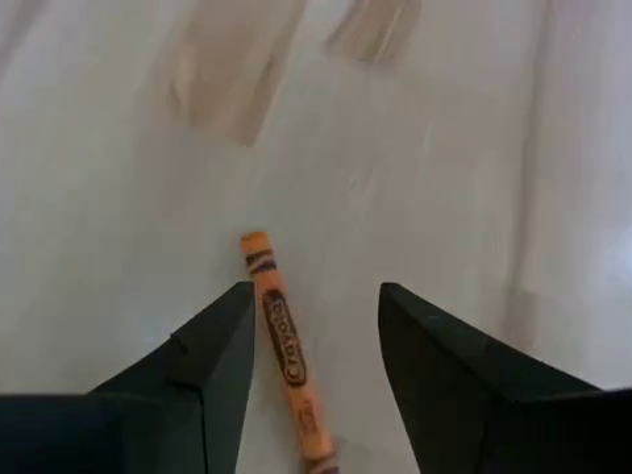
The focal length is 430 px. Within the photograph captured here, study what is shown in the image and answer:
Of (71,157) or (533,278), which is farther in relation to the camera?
(533,278)

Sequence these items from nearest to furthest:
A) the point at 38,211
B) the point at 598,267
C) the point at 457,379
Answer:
the point at 457,379 → the point at 38,211 → the point at 598,267

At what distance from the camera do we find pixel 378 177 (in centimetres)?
15.5

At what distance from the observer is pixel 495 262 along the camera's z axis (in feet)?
0.515

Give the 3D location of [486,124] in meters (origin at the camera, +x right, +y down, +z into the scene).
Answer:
(0.066, -0.044, 0.172)

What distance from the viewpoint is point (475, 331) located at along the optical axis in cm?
8.2

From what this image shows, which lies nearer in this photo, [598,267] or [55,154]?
[55,154]

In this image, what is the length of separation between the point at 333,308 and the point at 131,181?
0.077m

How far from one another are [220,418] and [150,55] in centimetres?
13.0

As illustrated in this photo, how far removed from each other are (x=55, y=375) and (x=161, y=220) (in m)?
0.054

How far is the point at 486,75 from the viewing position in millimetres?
178

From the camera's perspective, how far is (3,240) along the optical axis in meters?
0.121

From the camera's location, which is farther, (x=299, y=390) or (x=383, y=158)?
(x=383, y=158)

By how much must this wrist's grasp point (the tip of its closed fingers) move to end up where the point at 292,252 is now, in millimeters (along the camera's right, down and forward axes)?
(-10, -13, 31)

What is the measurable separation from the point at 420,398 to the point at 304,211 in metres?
0.076

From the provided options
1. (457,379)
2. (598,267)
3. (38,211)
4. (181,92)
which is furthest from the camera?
(598,267)

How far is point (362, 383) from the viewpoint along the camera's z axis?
0.444ft

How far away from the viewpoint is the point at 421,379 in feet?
0.276

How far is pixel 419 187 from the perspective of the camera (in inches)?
6.20

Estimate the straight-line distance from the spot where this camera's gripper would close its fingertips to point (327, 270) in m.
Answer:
0.033

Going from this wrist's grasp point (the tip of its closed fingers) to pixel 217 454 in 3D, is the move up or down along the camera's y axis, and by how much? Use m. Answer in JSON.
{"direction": "down", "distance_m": 0.016}

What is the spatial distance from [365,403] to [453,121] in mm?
108

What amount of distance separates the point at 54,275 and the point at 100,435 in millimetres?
108

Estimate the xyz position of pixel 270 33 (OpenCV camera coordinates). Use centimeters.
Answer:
(-1.7, -7.7, 16.0)

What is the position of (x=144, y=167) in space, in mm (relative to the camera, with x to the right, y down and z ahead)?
(-56, -23, 136)

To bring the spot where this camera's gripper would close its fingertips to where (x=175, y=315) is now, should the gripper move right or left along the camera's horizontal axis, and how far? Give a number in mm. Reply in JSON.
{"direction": "left", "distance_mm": 45}

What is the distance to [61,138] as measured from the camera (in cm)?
13.2
